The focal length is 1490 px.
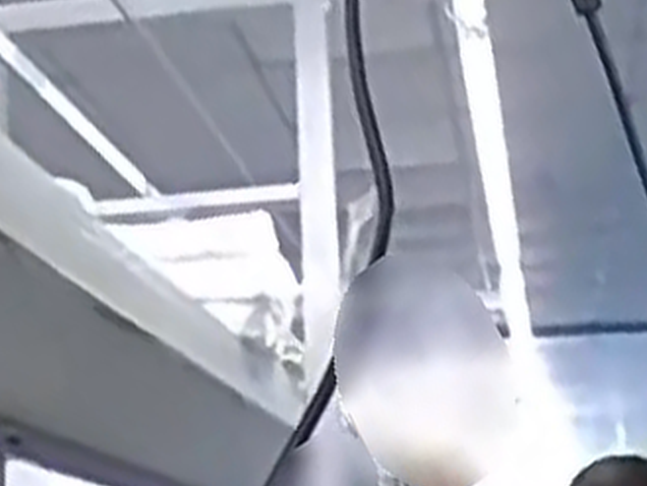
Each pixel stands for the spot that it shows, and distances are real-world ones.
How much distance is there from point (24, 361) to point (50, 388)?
9.7 cm

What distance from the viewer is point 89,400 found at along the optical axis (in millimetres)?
1990

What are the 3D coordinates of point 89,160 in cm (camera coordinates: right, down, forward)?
(-25.7, -9.0, 165.5)

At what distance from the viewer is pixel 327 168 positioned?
223.1 centimetres

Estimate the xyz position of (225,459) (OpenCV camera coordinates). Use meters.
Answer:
(-0.158, 0.346, 2.378)

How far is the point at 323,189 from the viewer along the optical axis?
2174 mm

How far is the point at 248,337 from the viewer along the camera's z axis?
145.3 cm

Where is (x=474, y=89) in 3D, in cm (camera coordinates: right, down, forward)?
(26.7, -26.9, 264.4)

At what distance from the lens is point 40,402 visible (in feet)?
6.196

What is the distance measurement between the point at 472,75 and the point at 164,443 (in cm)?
82.5

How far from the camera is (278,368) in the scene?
5.143 ft

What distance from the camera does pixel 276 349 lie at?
155.3 cm

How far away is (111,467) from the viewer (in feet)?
7.027

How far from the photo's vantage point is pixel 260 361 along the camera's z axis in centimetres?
151.1

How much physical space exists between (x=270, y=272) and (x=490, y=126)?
1375 mm
